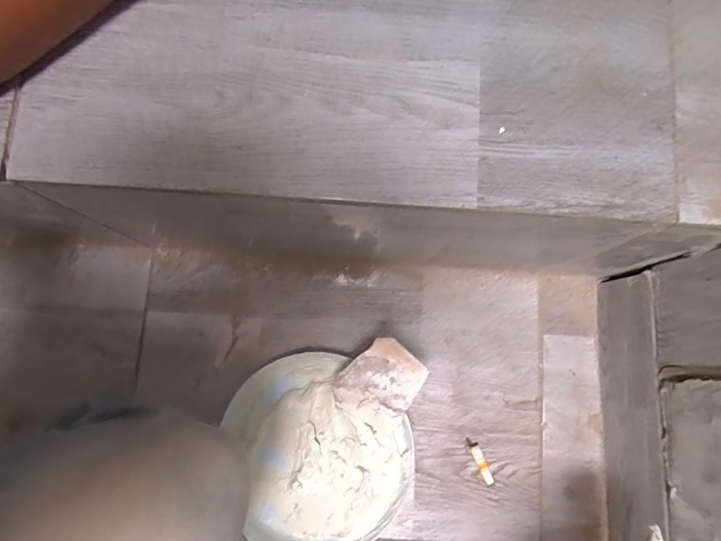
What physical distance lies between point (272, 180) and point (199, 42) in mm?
103

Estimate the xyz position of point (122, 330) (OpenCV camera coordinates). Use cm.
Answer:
(-23.9, 6.0, 44.1)

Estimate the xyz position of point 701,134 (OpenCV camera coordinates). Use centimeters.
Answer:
(21.3, -8.5, 27.4)

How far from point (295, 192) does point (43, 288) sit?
341mm

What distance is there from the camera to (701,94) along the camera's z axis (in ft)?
0.914

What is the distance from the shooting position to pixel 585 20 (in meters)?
0.284

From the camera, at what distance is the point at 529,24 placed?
0.282 meters

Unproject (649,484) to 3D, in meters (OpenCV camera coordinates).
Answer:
(0.243, 0.180, 0.370)

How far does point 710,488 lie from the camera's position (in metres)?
0.310

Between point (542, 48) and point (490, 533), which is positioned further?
point (490, 533)

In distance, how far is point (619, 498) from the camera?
0.410 meters

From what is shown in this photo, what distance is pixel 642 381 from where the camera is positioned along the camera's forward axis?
0.386m

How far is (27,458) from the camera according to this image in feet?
0.908

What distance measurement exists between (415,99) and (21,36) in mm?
232

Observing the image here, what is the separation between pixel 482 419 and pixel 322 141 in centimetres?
31.7

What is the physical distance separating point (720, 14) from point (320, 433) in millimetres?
437

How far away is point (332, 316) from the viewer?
17.69 inches

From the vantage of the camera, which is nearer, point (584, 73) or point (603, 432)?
point (584, 73)

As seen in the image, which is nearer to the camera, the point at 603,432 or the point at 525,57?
the point at 525,57

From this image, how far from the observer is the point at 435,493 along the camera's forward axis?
0.425m

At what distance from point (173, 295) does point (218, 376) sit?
0.095 meters
